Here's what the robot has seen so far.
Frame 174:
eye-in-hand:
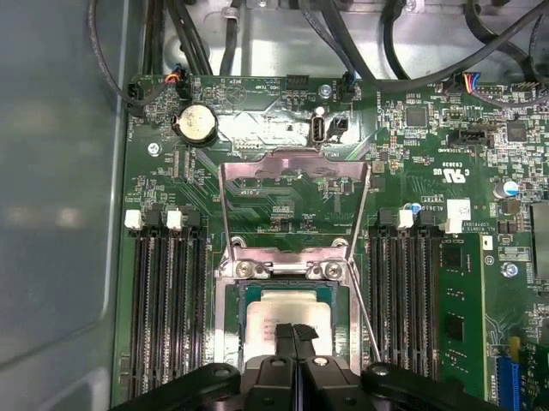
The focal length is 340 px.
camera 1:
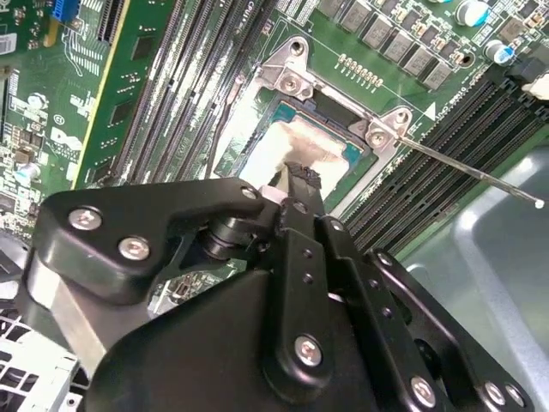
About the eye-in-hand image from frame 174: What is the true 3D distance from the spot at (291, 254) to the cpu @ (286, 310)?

0.029 m.

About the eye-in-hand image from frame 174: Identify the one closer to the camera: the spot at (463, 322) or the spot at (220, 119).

The spot at (463, 322).

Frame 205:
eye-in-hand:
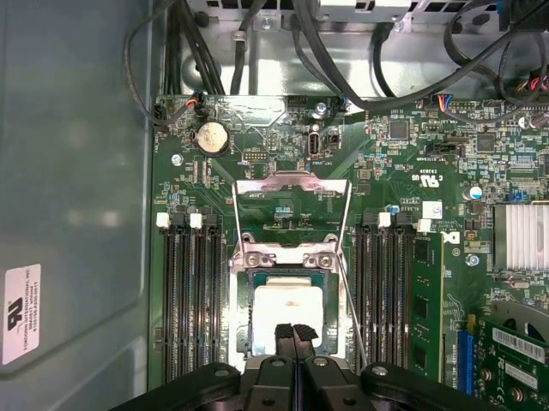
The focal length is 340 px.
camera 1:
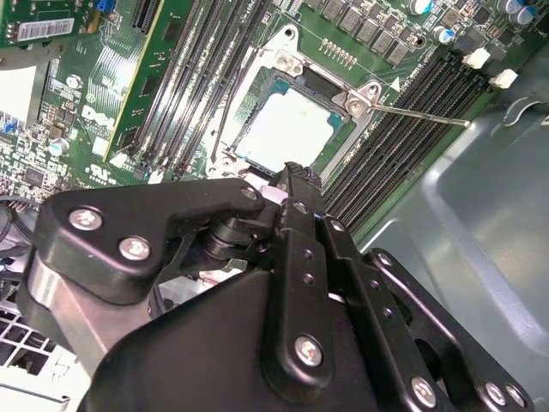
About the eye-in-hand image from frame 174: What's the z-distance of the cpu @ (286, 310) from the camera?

0.172 m.

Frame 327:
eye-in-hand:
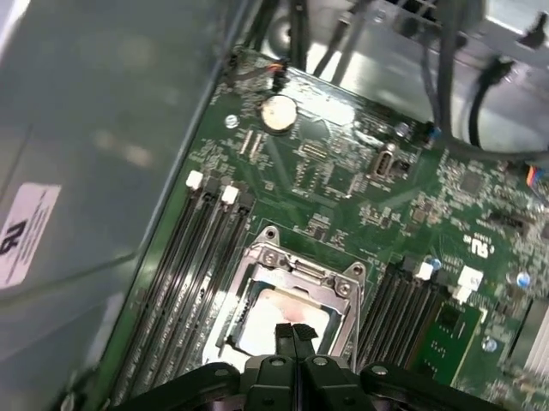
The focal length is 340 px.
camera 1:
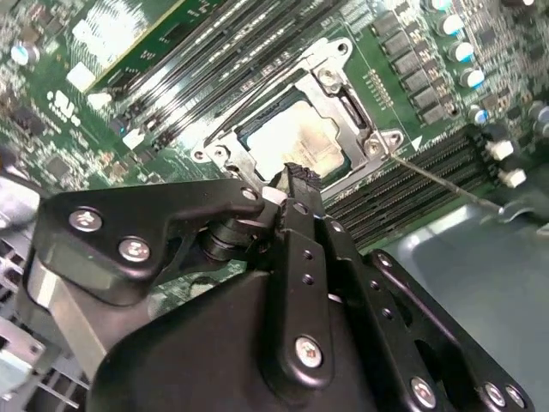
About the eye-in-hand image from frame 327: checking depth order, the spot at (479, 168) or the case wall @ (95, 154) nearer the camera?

The case wall @ (95, 154).

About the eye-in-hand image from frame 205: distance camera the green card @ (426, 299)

0.198 m.

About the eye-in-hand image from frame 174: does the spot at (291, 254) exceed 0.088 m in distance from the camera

Yes.

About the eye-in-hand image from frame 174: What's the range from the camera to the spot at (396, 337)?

0.177 m.

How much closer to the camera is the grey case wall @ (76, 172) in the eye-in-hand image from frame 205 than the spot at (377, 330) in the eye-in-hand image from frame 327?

0.057 m.

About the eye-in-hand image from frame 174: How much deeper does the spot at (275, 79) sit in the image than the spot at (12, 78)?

0.085 m.

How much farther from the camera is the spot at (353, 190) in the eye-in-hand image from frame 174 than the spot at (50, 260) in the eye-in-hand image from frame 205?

0.060 m.

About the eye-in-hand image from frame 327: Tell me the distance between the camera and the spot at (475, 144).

0.209 m.

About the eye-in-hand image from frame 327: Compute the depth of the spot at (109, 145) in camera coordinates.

0.114 m.

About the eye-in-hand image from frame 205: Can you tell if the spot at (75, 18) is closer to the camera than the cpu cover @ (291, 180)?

Yes.

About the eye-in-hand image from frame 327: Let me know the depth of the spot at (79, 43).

0.081 m.

